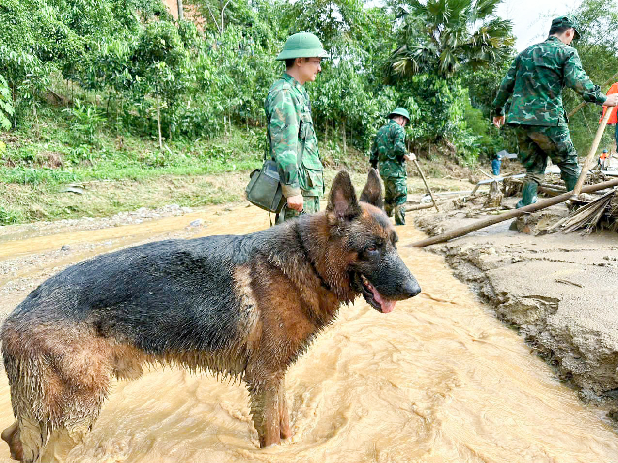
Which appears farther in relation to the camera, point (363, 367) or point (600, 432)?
point (363, 367)

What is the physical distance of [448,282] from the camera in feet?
16.4

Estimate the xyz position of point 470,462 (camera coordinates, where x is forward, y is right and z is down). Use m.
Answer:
(2.19, 0.97, 1.38)

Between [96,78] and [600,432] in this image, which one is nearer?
[600,432]

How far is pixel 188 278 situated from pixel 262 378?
774mm

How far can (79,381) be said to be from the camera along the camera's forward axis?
200 centimetres

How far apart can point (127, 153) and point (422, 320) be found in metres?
15.1

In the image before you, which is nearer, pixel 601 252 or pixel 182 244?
pixel 182 244

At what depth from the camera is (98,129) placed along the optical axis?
16209 millimetres

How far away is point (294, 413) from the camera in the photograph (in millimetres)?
2787

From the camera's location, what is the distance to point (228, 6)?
2697cm

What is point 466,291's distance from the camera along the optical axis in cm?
467

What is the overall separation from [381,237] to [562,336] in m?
2.02

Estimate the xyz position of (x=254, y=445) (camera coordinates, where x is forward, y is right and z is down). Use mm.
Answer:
(2486, -368, 1449)

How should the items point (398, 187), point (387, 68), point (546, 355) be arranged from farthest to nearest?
point (387, 68) > point (398, 187) > point (546, 355)

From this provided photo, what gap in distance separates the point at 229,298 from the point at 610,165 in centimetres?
1119

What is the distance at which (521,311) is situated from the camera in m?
3.69

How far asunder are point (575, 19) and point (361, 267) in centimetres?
618

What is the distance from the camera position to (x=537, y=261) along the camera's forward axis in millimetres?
4373

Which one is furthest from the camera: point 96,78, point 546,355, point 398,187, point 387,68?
point 387,68

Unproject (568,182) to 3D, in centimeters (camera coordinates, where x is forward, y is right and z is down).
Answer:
(581, 411, -78)

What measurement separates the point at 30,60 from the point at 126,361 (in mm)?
15833

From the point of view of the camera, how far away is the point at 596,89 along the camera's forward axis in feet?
16.6
